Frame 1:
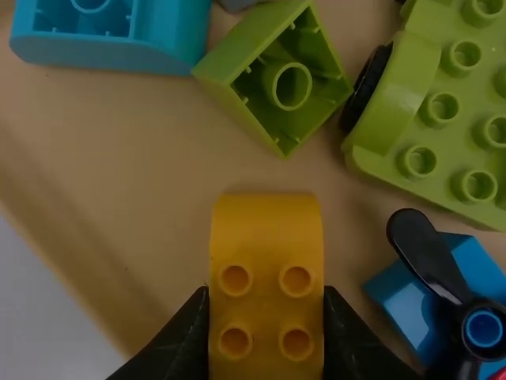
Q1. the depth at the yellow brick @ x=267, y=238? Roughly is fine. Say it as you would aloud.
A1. eighty-four millimetres

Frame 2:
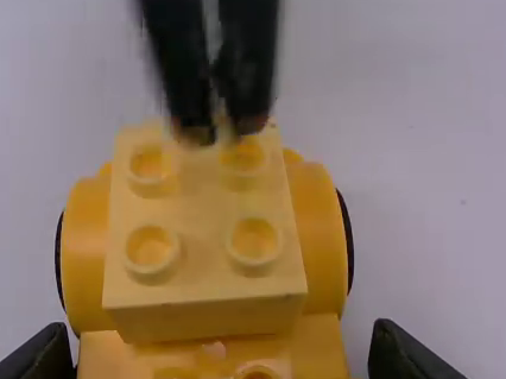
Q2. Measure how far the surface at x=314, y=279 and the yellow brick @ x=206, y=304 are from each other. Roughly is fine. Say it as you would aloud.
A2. twenty-five millimetres

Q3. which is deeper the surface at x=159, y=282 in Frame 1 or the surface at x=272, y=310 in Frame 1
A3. the surface at x=159, y=282 in Frame 1

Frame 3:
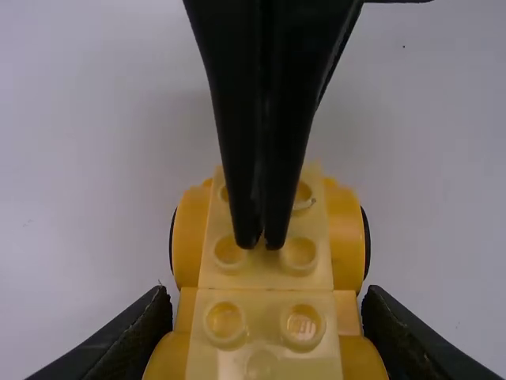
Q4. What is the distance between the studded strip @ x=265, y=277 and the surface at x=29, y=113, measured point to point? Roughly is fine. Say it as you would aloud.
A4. one hundred seventy-three millimetres

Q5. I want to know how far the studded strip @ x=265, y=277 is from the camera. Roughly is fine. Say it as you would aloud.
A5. sixty-seven millimetres

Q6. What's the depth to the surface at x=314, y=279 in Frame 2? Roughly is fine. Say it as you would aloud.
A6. ninety millimetres

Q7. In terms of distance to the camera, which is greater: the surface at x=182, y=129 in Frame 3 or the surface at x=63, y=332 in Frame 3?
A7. the surface at x=182, y=129 in Frame 3

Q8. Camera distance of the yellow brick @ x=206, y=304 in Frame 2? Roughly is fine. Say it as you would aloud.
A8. seventy-four millimetres

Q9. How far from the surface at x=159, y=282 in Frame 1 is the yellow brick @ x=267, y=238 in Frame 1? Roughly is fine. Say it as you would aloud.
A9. forty-seven millimetres

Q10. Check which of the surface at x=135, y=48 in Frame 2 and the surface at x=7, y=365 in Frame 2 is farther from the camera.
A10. the surface at x=135, y=48 in Frame 2

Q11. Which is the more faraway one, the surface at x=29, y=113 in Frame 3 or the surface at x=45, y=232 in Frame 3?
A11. the surface at x=29, y=113 in Frame 3

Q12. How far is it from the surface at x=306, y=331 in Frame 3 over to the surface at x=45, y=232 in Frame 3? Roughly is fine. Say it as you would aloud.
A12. one hundred seventeen millimetres

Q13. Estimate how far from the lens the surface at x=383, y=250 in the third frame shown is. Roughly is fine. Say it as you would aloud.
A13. one hundred seventeen millimetres

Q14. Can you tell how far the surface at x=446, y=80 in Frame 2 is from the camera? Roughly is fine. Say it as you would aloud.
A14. one hundred fifty-five millimetres

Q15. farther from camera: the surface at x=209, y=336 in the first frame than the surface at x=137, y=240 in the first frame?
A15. no

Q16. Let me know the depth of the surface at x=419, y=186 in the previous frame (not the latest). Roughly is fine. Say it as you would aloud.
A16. one hundred thirty-four millimetres

